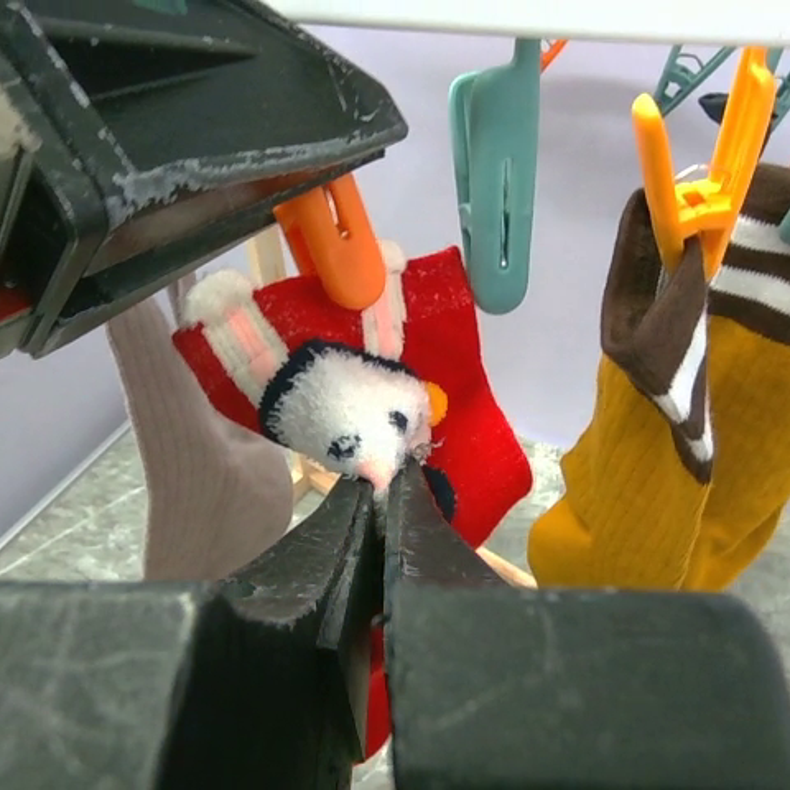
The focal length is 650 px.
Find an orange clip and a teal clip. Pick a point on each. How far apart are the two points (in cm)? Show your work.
Orange clip: at (326, 229), depth ≈ 13.4 cm
Teal clip: at (496, 102), depth ≈ 14.0 cm
Gap across the image ≈ 4.6 cm
Depth gap = 14.0 - 13.4 = 0.6 cm
Straight-line distance = √(gap across the image² + depth gap²) = √(4.6² + 0.6²) = 4.6 cm
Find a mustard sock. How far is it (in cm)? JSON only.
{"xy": [622, 525], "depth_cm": 25.2}
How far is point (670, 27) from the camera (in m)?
0.126
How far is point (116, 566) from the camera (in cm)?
57.2
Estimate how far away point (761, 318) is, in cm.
24.1
